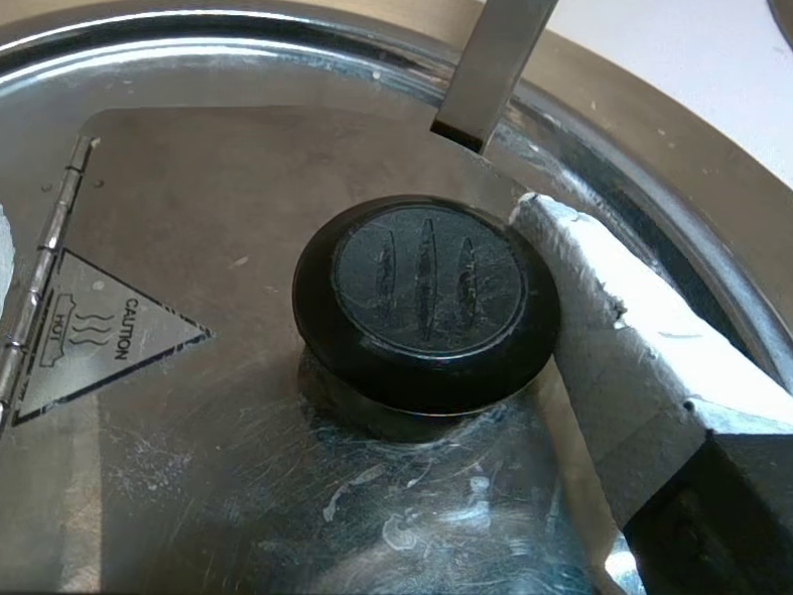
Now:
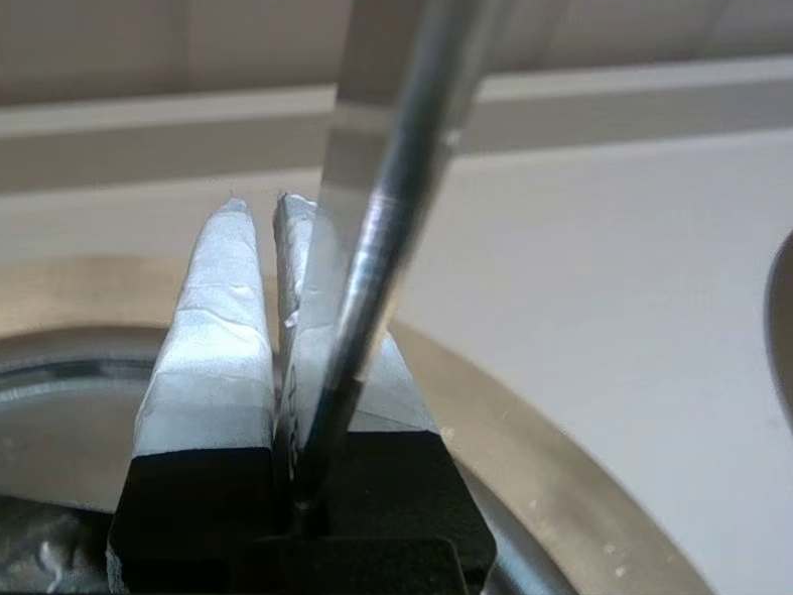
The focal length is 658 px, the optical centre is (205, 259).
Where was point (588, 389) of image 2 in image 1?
[621, 42]
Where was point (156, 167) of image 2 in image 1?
out of view
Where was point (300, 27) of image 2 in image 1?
out of view
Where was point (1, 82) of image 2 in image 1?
out of view
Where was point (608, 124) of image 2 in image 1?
out of view
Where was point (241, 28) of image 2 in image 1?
out of view
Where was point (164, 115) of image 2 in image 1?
out of view
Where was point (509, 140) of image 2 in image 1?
out of view
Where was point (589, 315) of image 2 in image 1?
out of view
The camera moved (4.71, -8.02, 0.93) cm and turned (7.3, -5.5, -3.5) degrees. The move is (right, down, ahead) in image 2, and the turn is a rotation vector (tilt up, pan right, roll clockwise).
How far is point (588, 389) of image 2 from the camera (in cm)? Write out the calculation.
Match in image 1: (621, 42)
Lens distortion: small
Corrected for the turn = (621, 42) rotated by (-7.3, 5.5, 3.5) degrees = (711, 148)
Disparity in y = 148 - 389 = -241 px
Pixels from centre = 148 - 259 = -111 px
Depth = (focal length * move down - pixels from centre * move ahead) / disparity = (658 * (-8.02) - (-111) * 0.93) / (-241) = (-5277.16 - (-103.23)) / (-241) = -5173.93 / (-241) = 21.5 cm
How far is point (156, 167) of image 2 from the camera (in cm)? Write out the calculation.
Match in image 1: out of view, so can't triangulate
Estimated depth ≈ 27.4 cm
